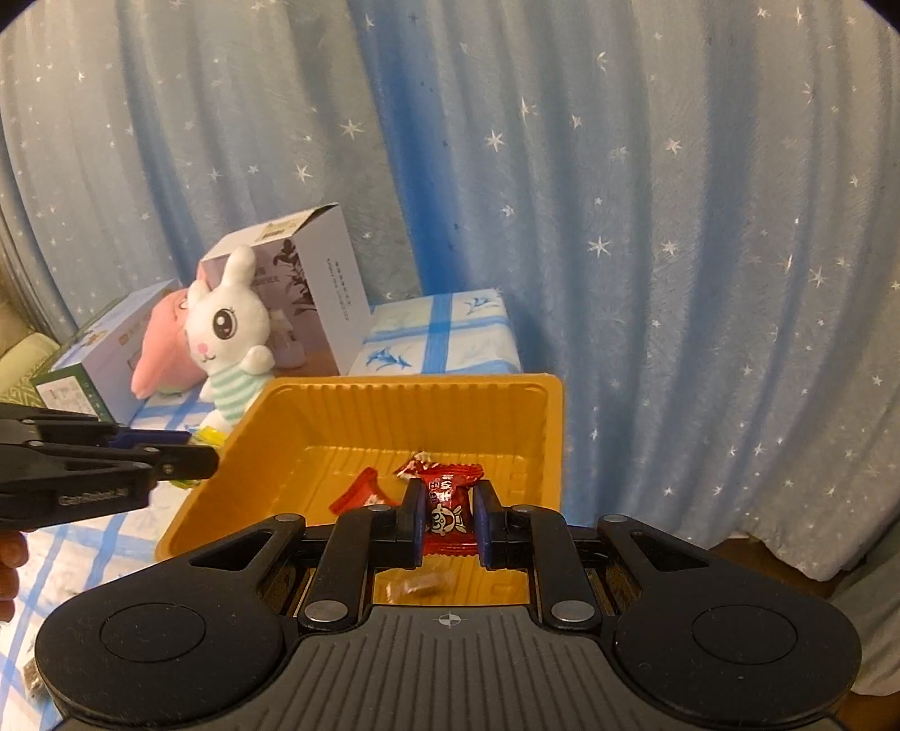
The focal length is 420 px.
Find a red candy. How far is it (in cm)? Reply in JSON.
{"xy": [451, 531], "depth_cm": 12.6}
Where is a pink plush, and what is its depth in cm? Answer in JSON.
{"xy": [167, 369], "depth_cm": 47.3}
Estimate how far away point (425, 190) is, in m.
0.567
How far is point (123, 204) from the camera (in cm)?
63.1
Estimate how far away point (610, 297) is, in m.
0.562
